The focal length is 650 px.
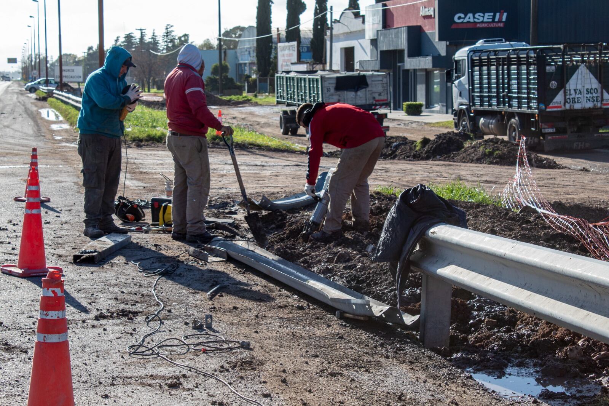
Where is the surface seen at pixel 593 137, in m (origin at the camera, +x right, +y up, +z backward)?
(8.68, 1.96, -19.56)

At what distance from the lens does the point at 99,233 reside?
7.54 metres

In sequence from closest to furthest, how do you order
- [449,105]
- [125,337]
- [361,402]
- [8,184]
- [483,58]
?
[361,402]
[125,337]
[8,184]
[483,58]
[449,105]

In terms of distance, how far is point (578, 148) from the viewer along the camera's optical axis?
19750 millimetres

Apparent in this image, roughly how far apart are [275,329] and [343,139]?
2932 mm

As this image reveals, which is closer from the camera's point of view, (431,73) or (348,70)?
(431,73)

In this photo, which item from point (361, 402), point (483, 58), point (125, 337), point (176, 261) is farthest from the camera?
point (483, 58)

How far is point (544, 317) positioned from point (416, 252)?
1.31 meters

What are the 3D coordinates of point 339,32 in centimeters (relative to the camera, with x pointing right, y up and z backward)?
(289, 1394, -5350)

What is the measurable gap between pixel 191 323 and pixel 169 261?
198 cm

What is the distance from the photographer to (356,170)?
7051 millimetres

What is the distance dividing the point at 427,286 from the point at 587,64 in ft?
55.4

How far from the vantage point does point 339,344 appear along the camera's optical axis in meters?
4.42

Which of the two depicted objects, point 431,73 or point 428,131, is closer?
point 428,131

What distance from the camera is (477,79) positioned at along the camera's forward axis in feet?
73.0

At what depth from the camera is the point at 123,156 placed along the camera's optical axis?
17.3 meters

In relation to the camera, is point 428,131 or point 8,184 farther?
point 428,131

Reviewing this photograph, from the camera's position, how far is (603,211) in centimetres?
852

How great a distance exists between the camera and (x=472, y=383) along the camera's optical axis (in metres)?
3.83

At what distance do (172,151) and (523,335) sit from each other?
14.7 ft

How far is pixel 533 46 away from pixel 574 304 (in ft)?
66.4

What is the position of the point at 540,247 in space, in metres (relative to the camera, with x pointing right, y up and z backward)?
(1.27, -0.24, -3.52)

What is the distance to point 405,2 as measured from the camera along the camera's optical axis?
41.2 m
